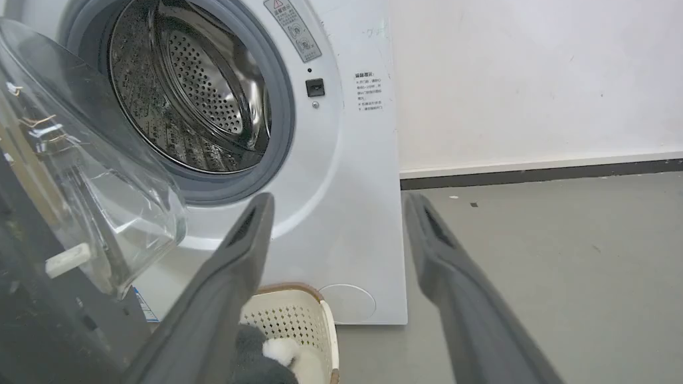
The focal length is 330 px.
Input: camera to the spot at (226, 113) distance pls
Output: 84.5 centimetres from the camera.
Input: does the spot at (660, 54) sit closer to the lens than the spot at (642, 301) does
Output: no
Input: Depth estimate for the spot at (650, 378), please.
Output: Close to 49.8 centimetres.
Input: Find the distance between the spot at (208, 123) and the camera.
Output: Looks like 85.9 centimetres.
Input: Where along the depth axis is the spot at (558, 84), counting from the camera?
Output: Maybe 83.8 centimetres.
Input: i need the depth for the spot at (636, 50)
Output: About 78.1 centimetres from the camera.
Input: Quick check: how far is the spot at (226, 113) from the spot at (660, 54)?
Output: About 110.4 centimetres.
